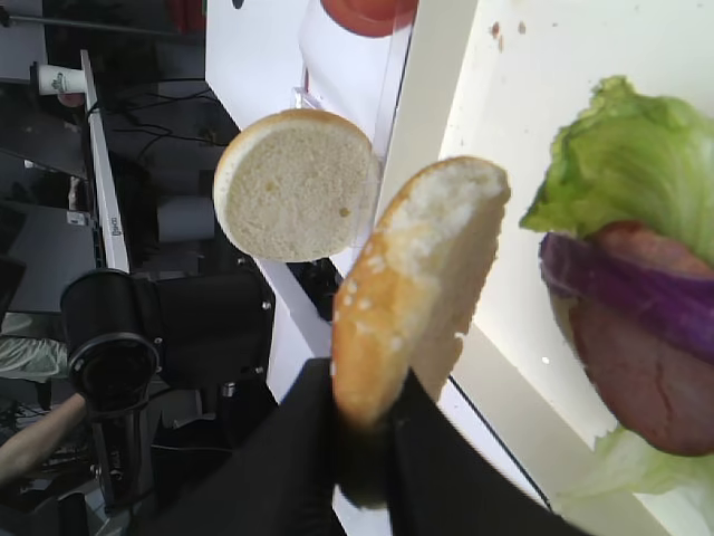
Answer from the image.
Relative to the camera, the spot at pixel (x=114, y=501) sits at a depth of 51 cm.
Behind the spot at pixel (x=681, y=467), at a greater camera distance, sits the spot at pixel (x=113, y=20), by 237 cm.
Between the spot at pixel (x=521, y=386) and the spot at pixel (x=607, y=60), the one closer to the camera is the spot at pixel (x=607, y=60).
